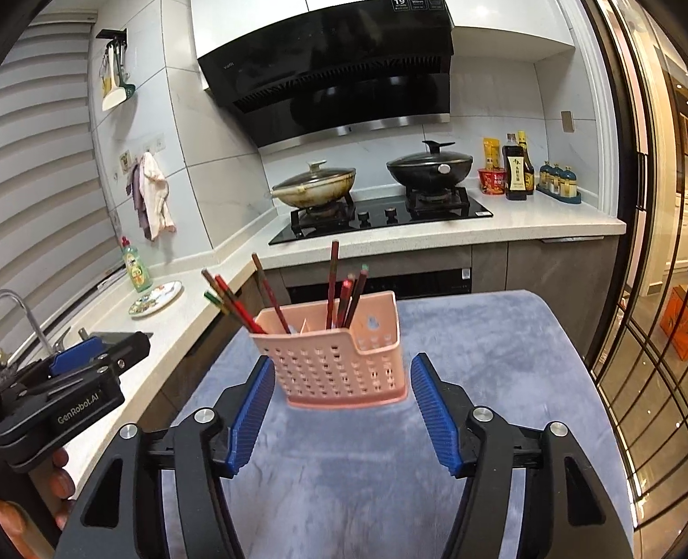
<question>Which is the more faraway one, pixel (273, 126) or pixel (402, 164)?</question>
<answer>Pixel (273, 126)</answer>
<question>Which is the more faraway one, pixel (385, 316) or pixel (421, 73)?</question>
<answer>Pixel (421, 73)</answer>
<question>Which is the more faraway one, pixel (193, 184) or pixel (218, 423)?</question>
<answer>Pixel (193, 184)</answer>
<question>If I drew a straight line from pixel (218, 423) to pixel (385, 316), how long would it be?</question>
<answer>Approx. 298 millimetres</answer>
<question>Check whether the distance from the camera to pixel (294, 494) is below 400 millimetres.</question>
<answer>Yes</answer>
